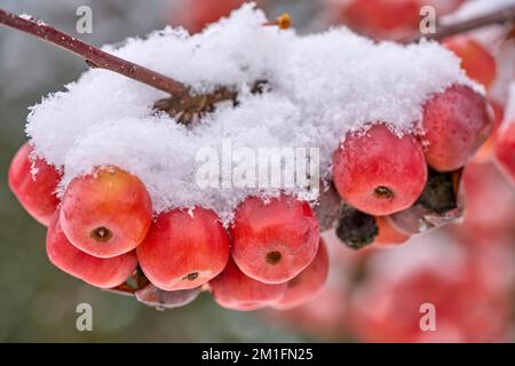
Compute the depth of the surface at [96, 86] in camera coordinates. Maybe 27.6 cm.
Range to the red crabapple @ [379, 170]? I'd estimate 26.9 cm.
For this image, determine the depth of the shriveled dark fruit @ [433, 205]. The shriveled dark fruit @ [433, 205] sits about 29.5 cm away.
How far from the camera would you say the surface at [433, 190] is? Roughly 29.6 cm from the viewpoint.
